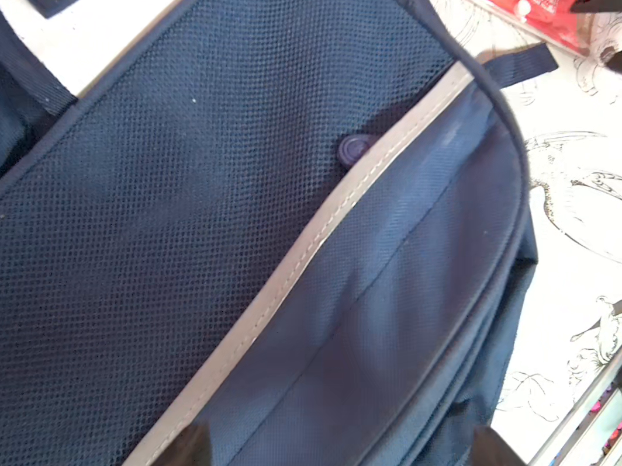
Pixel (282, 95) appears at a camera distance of one hundred sixty-nine millimetres.
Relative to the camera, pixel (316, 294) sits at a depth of one hundred fifty-six millimetres.
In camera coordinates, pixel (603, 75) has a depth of three hundred forty-one millimetres.
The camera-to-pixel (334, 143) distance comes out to one hundred seventy millimetres.
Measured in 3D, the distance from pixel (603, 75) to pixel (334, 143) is three hundred twenty-seven millimetres.
